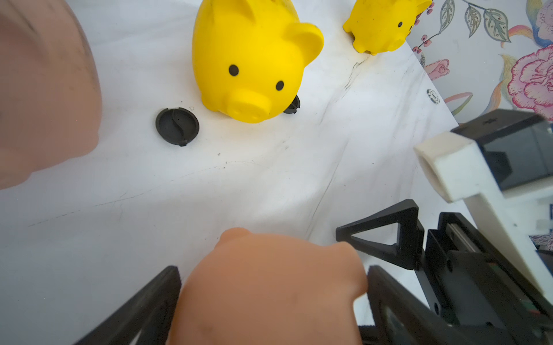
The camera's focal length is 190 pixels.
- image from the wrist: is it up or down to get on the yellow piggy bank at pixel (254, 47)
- up
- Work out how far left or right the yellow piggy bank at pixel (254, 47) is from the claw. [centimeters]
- left by 1.3 centimeters
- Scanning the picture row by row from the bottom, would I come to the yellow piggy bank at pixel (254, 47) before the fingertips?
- no
